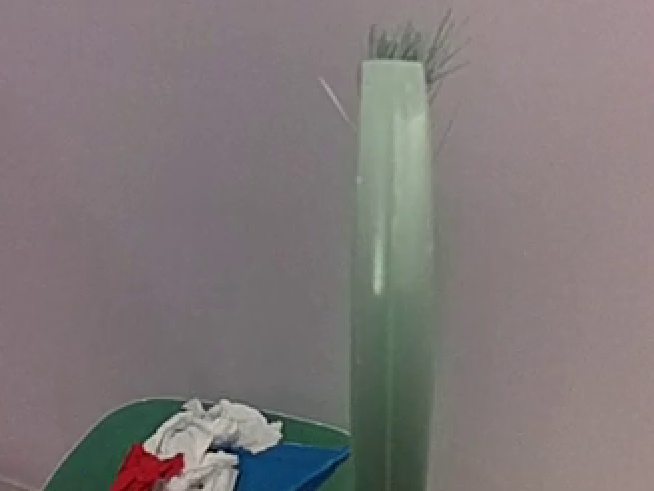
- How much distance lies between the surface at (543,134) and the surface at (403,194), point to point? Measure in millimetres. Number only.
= 374
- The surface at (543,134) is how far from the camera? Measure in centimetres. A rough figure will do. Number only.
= 43
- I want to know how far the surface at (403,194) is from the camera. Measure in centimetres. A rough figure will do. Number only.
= 8
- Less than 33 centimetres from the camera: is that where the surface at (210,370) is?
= No
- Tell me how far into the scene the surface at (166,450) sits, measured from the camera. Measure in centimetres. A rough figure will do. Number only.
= 34
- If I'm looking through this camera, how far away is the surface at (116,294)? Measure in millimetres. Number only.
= 562
